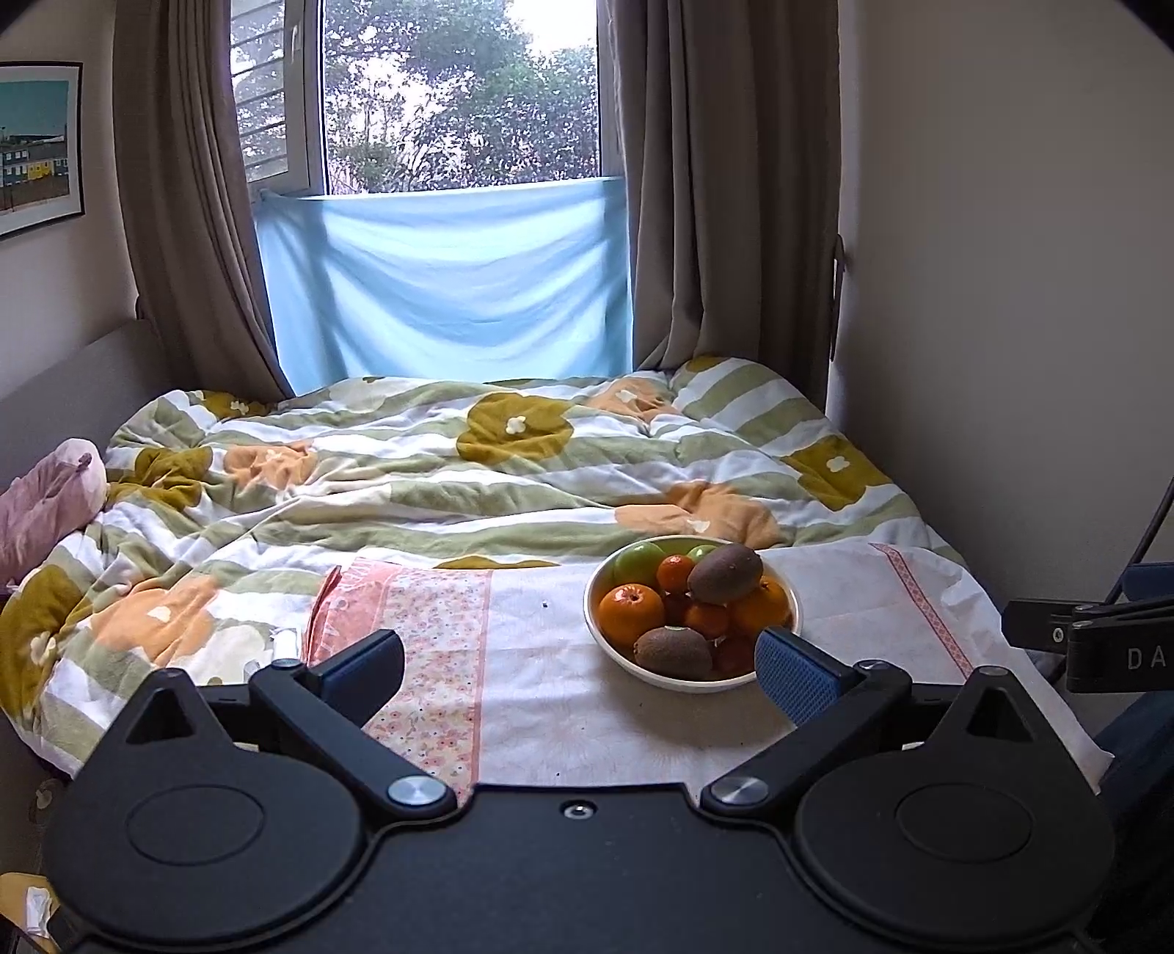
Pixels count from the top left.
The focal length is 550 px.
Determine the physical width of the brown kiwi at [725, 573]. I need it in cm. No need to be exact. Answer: Probably around 5 cm.
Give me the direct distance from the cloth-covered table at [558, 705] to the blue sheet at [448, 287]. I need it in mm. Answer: Estimated: 1463 mm.
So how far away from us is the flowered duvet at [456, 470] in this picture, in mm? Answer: Maybe 1092 mm.
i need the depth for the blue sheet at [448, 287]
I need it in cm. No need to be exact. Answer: It's roughly 156 cm from the lens.
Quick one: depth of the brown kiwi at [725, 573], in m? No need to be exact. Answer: It's about 0.44 m away.
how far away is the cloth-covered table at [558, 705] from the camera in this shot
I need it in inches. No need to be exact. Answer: 17 in.
